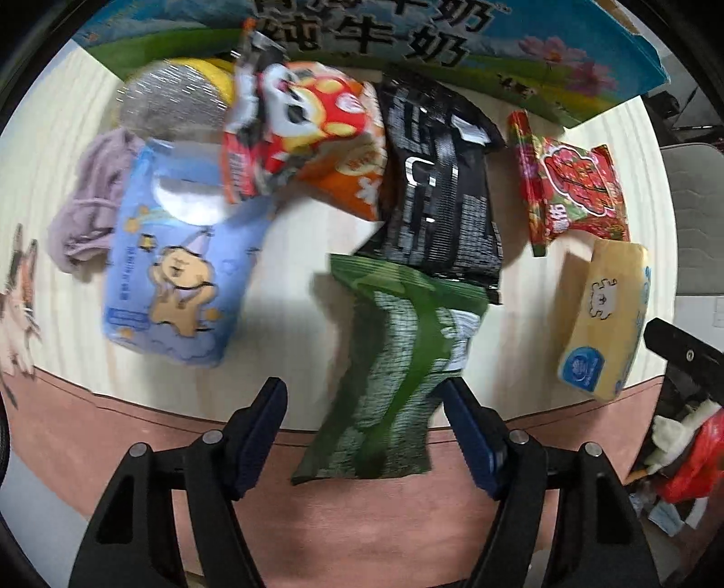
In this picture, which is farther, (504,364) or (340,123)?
(504,364)

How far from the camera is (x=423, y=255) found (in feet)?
0.390

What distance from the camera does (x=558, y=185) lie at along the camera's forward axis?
120mm

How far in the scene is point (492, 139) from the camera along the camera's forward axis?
0.121 meters

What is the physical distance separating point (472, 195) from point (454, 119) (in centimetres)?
4.4

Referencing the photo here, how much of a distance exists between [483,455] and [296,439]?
11.8 centimetres

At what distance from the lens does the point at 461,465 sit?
0.167 meters

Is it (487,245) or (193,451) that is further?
(487,245)

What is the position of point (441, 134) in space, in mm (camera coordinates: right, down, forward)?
(38, -84, 114)

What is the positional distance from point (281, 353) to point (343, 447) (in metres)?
0.059

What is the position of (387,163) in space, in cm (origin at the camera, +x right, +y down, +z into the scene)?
(1.1, -6.6, 11.7)

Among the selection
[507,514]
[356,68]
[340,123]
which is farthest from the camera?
[356,68]

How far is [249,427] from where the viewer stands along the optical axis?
7.6cm

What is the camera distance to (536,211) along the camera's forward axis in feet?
0.391

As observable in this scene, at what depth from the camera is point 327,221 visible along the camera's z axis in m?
0.140

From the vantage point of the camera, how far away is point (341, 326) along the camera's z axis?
0.146 metres

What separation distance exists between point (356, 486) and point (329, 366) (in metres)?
0.091

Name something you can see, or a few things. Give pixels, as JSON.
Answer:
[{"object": "cardboard box", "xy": [407, 45]}]
